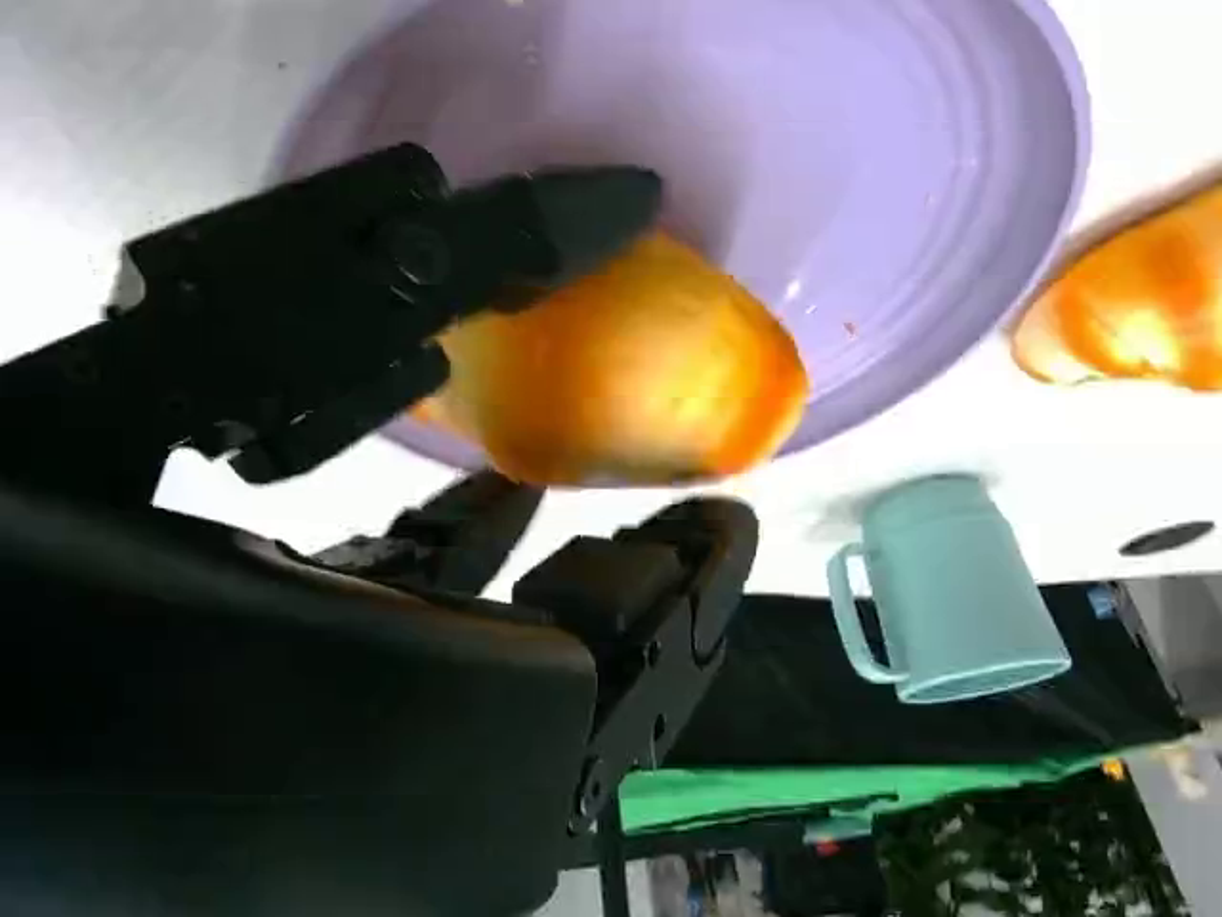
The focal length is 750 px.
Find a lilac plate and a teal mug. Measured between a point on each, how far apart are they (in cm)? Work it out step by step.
Lilac plate: pixel (871, 157), depth ~ 18.1 cm
Teal mug: pixel (969, 631), depth ~ 33.2 cm
Offset in the image plane ~ 17.7 cm
Depth offset = 33.2 - 18.1 = 15.1 cm
Straight-line distance = sqrt(offset in the image plane**2 + depth offset**2) = sqrt(17.7**2 + 15.1**2) = 23.3 cm
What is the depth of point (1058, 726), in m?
0.844
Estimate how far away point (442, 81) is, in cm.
15.3
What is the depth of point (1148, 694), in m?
0.880
